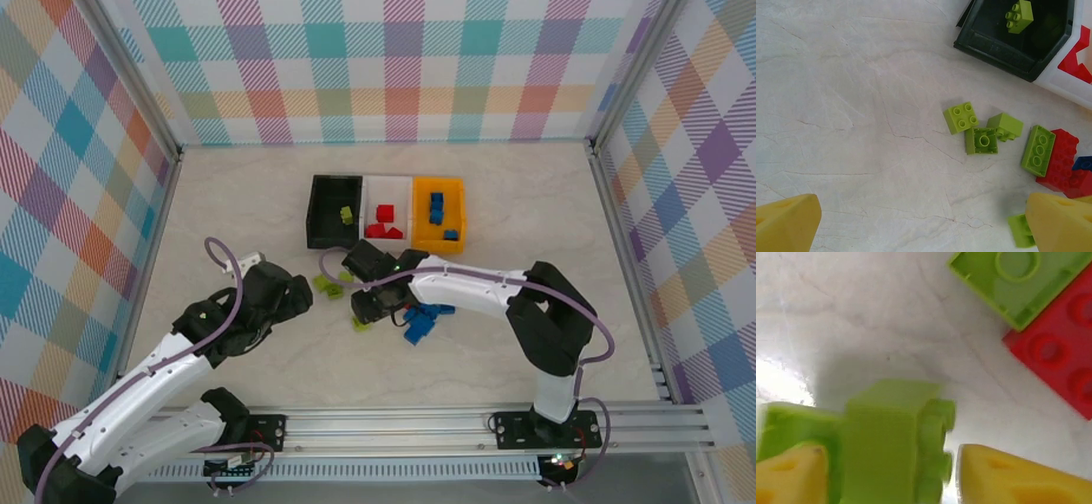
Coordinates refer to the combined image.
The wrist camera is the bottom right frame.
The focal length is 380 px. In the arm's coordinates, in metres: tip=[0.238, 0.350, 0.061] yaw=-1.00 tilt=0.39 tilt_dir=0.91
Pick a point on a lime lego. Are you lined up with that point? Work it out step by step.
Lime lego: pixel (890, 441)
Going straight down, the gripper lands at: (892, 463)
Error right in the image: about 0.000 m
Error up in the image: about 0.005 m
Image right, in the arm's axes = (cos(yaw), sin(yaw)) = (cos(-1.00), sin(-1.00)) = (0.540, -0.841)
Image up, in the arm's axes = (-sin(yaw), cos(yaw)) = (0.841, 0.540)
Move = error right * image right + error up * image up = 0.000 * (0.540, -0.841) + 0.005 * (0.841, 0.540) = (0.004, 0.003) m
Goal = tip + move = (0.238, 0.350) + (0.004, 0.003) = (0.242, 0.353) m
Distance to move = sqrt(0.004^2 + 0.003^2) = 0.005 m
Lined up (within 0.02 m)? 0.005 < 0.02, so yes
